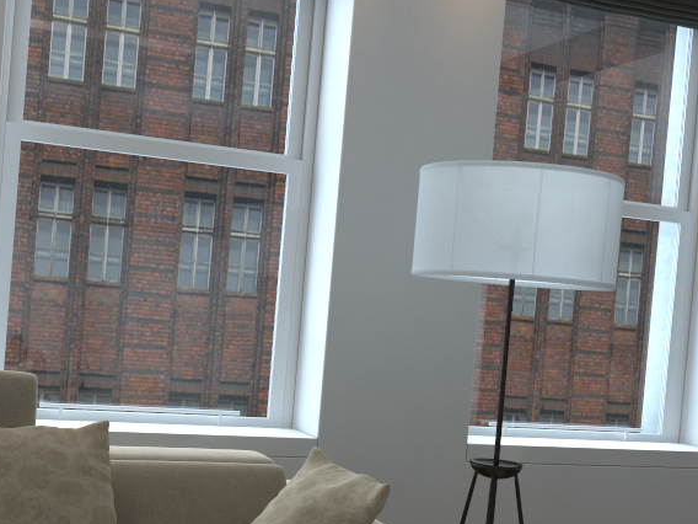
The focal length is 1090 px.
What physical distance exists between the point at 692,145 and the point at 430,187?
2.47 meters

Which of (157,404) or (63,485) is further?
(157,404)

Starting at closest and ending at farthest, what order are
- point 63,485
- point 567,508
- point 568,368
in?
point 63,485, point 567,508, point 568,368

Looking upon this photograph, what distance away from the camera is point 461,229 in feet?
11.5

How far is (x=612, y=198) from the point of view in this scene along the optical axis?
3.57m

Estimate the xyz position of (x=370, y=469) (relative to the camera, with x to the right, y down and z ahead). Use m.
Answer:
(0.09, 0.87, 4.54)

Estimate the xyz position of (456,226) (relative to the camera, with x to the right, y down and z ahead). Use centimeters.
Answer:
(35, -11, 352)

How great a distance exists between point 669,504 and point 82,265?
2.91 meters

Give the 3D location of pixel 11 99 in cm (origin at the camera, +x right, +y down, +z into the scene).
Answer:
(-134, -65, 437)

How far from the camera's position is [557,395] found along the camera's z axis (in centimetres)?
527

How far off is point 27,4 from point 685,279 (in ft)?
11.1

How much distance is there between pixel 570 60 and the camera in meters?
5.34

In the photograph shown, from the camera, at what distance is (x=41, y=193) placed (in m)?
4.38

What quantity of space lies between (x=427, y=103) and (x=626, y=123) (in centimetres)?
132

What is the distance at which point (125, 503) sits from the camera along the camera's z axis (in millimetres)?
3280

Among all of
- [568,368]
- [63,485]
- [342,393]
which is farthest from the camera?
[568,368]

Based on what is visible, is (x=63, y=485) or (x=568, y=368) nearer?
(x=63, y=485)

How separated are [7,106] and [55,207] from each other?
0.44 metres

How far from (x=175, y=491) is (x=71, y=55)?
6.53 feet

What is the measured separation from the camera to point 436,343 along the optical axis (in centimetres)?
466

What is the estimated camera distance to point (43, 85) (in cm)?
443

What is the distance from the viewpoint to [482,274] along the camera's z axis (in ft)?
11.3

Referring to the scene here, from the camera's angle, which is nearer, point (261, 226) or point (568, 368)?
point (261, 226)
